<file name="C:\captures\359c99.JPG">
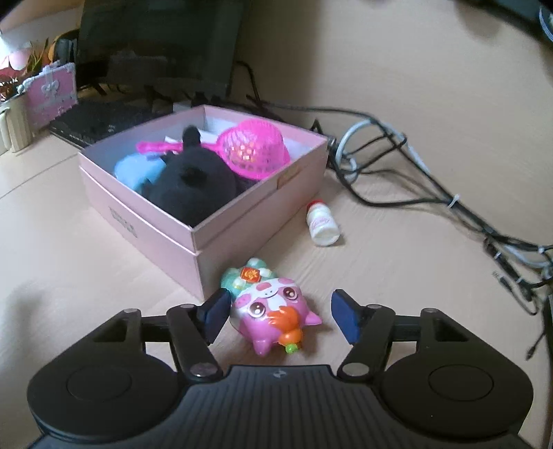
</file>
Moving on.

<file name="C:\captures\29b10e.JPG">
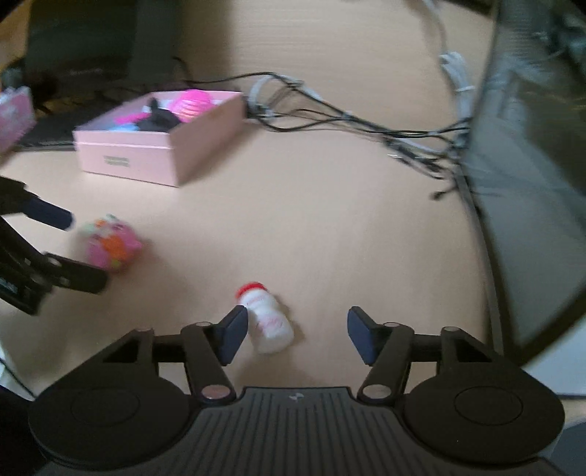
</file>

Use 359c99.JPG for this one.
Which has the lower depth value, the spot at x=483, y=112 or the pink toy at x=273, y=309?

The pink toy at x=273, y=309 is nearer.

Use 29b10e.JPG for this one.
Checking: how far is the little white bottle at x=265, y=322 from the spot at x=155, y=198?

219 mm or so.

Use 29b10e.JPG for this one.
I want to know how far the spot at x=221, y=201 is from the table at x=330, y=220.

It's about 114 mm.

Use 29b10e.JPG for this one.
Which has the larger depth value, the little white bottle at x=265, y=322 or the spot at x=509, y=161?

The spot at x=509, y=161 sits farther back.

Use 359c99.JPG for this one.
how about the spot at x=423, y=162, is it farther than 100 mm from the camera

yes

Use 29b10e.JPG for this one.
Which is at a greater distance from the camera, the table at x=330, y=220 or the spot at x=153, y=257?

Looks like the table at x=330, y=220.

